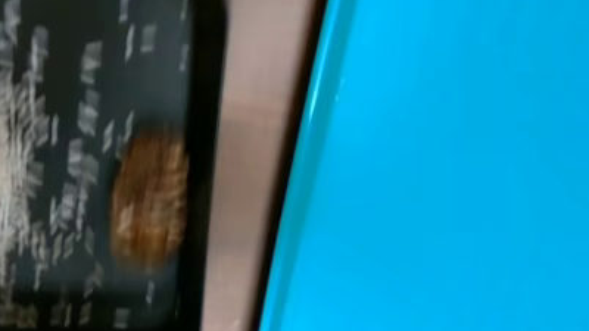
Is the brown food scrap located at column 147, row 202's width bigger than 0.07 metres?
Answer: No
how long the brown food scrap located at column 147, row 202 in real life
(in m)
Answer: Around 0.061 metres, longest side.
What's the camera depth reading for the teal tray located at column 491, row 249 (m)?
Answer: I'd estimate 0.264 metres.
